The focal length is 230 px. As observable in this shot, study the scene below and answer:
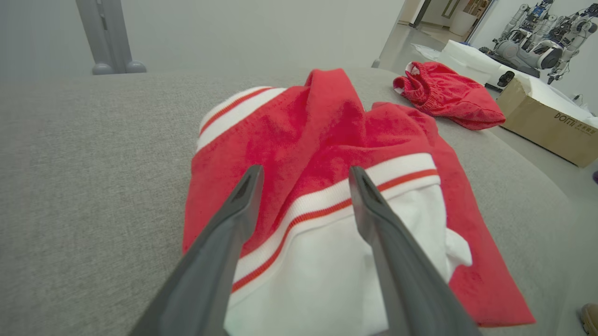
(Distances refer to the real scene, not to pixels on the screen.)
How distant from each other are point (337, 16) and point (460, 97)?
0.570 meters

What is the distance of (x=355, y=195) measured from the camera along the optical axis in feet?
0.294

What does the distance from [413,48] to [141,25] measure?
306.2 centimetres

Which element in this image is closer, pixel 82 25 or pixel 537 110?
pixel 82 25

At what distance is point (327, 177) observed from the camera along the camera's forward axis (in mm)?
114

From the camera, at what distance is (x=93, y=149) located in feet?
0.566

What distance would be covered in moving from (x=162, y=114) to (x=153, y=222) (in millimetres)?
122

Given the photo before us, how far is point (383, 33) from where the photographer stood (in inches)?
38.14

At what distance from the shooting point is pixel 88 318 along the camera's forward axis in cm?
10.4

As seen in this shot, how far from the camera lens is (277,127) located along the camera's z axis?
118 millimetres

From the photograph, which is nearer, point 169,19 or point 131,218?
point 131,218

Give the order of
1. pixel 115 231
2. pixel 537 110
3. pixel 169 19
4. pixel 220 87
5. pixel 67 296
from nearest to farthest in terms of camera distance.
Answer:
pixel 67 296 < pixel 115 231 < pixel 220 87 < pixel 169 19 < pixel 537 110

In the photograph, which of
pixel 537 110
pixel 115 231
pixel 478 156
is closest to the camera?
pixel 115 231

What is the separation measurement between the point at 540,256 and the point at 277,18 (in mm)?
755

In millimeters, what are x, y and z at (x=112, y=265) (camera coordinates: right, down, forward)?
(-106, 59, 123)

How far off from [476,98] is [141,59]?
0.718 m

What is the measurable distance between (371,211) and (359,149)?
48 millimetres

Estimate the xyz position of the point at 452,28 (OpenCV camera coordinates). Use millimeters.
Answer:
(2608, -2250, 3772)

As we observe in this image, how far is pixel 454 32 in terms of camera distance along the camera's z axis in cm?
377.4

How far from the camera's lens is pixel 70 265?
0.384ft

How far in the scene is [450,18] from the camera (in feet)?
12.456

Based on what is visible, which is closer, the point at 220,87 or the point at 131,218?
the point at 131,218

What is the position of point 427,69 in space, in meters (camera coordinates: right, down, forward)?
(0.235, -0.168, 0.414)
